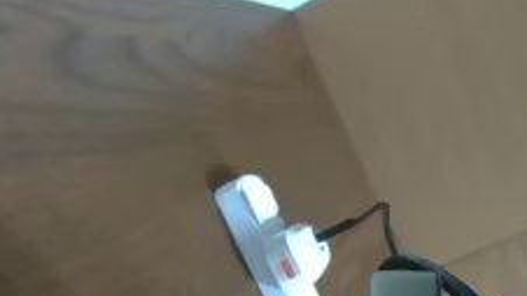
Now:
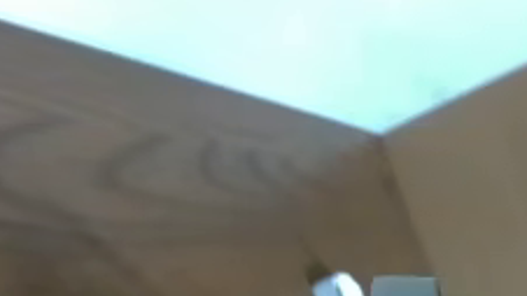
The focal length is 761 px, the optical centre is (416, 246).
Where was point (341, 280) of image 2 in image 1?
[247, 183]
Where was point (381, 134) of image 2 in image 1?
[292, 9]
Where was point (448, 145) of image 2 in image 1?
[369, 20]
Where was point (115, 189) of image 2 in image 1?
out of view
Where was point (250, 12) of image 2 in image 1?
out of view
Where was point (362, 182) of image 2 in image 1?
[273, 68]
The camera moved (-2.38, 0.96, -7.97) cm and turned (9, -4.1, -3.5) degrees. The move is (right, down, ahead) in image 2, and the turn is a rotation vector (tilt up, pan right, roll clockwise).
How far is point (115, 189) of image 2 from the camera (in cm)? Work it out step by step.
Match in image 1: out of view, so can't triangulate
Estimated depth ≈ 52.3 cm
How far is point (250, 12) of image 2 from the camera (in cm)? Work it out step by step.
Match in image 1: out of view, so can't triangulate
Estimated depth ≈ 61.1 cm
